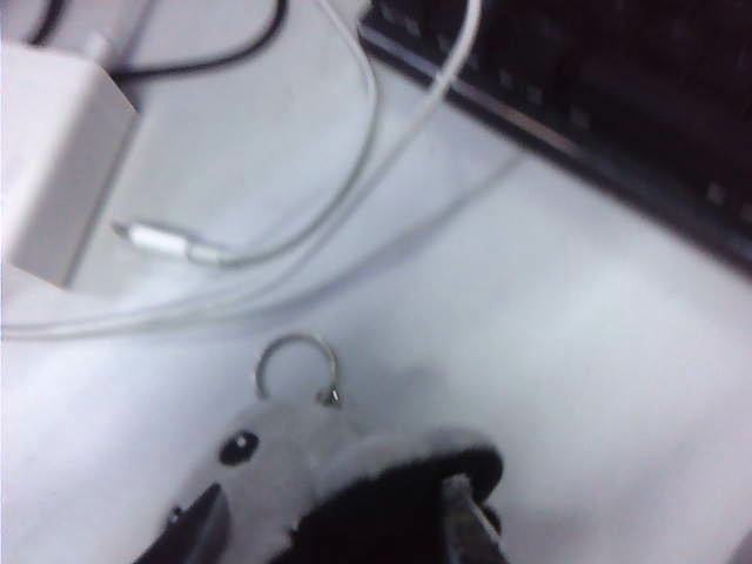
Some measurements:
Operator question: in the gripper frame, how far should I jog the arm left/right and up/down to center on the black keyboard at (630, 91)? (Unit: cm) To line the gripper up with the black keyboard at (630, 91) in its own frame, it should move 8 cm to the right and 5 cm up.
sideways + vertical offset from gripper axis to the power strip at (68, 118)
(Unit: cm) The alignment correction needed for the power strip at (68, 118) in the end effector's frame is 9 cm to the left and 4 cm up.
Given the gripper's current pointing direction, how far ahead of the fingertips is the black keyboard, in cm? The approach depth from the fingertips to the black keyboard is about 10 cm.
